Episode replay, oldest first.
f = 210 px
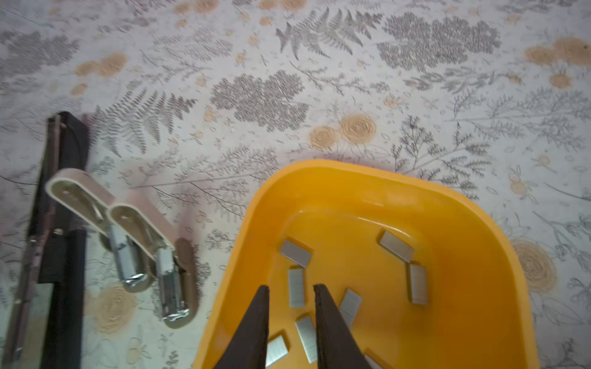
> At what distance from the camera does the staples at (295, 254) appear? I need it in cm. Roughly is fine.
Its depth is about 18 centimetres.
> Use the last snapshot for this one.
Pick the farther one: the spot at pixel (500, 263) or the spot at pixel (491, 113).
The spot at pixel (491, 113) is deeper.
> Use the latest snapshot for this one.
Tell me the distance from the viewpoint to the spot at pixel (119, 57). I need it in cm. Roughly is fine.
About 31 centimetres.
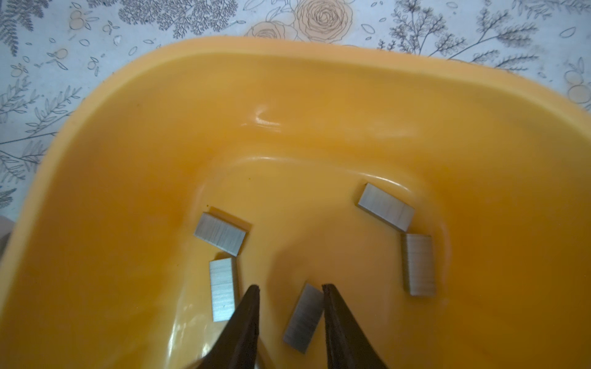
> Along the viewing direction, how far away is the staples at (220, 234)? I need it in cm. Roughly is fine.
11 centimetres, roughly.
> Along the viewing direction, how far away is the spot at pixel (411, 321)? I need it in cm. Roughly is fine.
Roughly 10 centimetres.
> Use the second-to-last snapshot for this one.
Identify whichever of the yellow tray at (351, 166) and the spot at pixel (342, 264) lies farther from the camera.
The spot at pixel (342, 264) sits farther back.
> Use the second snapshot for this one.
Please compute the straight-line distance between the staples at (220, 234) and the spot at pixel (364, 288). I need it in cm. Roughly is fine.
I get 8 centimetres.
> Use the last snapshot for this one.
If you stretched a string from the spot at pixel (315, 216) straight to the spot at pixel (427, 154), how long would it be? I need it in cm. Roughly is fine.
Roughly 6 centimetres.
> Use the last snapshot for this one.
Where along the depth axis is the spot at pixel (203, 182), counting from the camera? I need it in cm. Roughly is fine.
The spot at pixel (203, 182) sits about 12 centimetres away.
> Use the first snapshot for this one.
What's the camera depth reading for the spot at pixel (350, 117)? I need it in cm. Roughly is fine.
Close to 24 centimetres.
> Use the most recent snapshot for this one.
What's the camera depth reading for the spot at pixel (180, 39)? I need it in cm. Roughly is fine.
That's 14 centimetres.
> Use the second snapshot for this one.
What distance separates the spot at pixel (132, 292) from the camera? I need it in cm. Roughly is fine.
Roughly 9 centimetres from the viewpoint.
